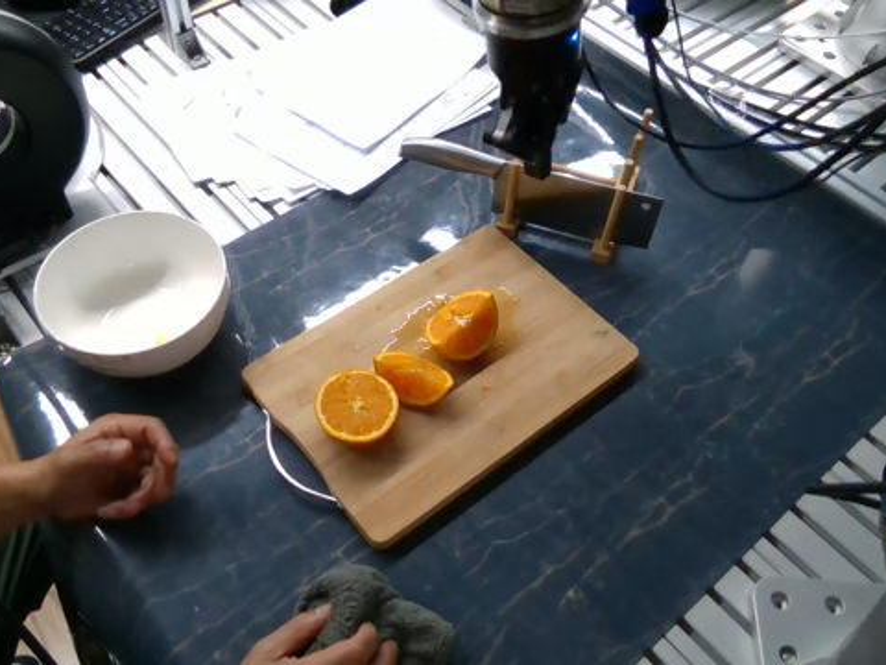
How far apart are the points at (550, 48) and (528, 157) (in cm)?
10.9
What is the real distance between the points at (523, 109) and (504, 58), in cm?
4.8
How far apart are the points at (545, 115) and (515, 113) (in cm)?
3.7
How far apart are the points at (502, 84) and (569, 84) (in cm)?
9.2
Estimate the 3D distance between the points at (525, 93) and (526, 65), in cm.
3.0
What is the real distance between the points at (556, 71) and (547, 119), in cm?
6.2
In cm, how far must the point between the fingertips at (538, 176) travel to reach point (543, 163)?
2.8
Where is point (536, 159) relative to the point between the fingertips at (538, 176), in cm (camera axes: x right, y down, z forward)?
-0.6, -0.9, -3.3
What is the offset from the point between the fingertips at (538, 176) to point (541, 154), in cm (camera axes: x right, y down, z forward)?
-0.2, -1.2, -4.1
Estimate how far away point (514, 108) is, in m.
0.690
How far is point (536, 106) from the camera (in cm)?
70.6
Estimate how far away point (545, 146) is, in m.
0.754
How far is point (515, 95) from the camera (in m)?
0.685
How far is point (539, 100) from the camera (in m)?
0.700
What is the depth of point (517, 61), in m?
0.660
